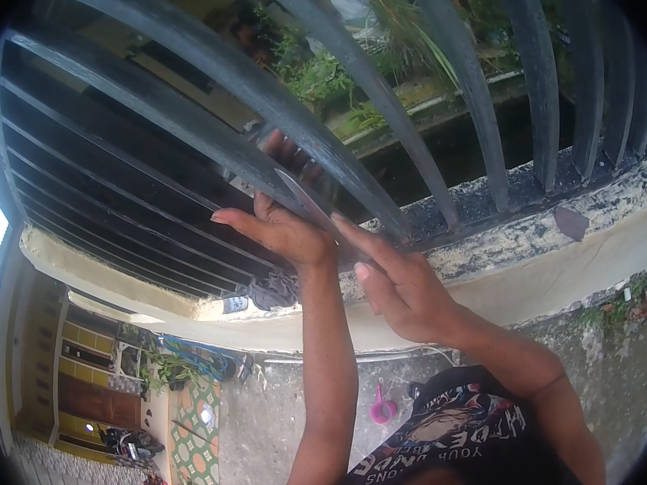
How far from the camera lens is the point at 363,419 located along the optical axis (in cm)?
136.7

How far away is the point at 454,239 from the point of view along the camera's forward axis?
279 millimetres

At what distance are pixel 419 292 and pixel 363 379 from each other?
1.57 meters

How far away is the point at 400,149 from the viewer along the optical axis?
1421 mm

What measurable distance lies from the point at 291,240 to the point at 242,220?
0.154 ft

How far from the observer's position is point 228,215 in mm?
196

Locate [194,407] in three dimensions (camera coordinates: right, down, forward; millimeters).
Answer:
(-1854, 2368, 2640)

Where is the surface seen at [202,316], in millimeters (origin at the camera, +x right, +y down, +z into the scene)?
(-327, 201, 598)

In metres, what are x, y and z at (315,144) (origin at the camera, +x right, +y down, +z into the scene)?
(-0.005, -0.072, 0.173)

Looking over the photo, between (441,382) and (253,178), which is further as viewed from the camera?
(441,382)

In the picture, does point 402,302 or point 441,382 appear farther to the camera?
point 441,382

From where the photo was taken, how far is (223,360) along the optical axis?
2348mm

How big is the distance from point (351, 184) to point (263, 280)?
0.27m

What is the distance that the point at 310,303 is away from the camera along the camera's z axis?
270 mm

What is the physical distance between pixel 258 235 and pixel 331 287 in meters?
0.11

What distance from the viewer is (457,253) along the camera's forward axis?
11.20 inches

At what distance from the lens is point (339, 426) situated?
288 millimetres

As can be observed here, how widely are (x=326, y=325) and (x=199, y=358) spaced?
2684 millimetres

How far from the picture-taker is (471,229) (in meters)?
0.27

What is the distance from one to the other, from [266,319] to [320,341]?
205 millimetres
